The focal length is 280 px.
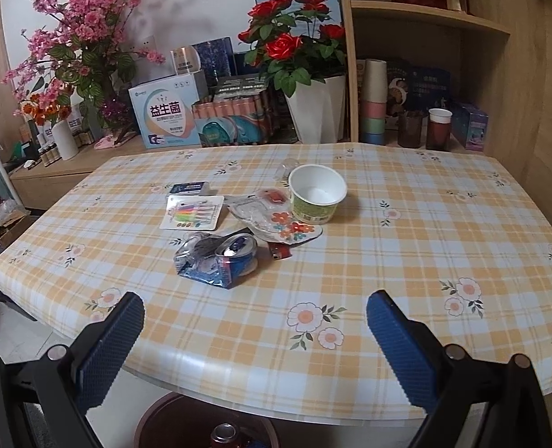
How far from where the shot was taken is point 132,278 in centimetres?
36.0

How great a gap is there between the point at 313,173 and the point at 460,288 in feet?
0.894

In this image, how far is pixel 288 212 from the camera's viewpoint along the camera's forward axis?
44.3cm

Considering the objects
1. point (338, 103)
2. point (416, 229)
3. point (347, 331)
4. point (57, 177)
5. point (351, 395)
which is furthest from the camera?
point (57, 177)

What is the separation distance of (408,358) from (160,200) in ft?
1.781

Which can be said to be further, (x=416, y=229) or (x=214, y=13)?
(x=214, y=13)

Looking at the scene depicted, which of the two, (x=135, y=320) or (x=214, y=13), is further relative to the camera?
(x=214, y=13)

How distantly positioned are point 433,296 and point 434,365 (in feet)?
0.885

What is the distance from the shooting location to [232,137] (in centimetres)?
72.8

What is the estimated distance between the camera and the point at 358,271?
0.338 meters

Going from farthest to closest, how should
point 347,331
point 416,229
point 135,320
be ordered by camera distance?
1. point 416,229
2. point 347,331
3. point 135,320

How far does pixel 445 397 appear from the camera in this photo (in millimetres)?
52

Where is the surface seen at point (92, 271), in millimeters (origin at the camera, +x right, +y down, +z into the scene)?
(-295, 80, 376)

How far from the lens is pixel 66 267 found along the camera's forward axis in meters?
0.387

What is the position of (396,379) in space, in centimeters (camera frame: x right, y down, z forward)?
(11.8, 14.9, 21.9)

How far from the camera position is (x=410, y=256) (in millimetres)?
346

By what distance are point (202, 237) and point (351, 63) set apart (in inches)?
19.20

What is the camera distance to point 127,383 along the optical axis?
664 millimetres

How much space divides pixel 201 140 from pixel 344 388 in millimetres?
738

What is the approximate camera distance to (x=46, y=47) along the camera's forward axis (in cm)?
63.0

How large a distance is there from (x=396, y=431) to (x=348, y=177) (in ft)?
2.117

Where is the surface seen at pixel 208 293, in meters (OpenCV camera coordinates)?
(-0.083, 0.087, 0.333)

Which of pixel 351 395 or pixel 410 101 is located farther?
pixel 410 101
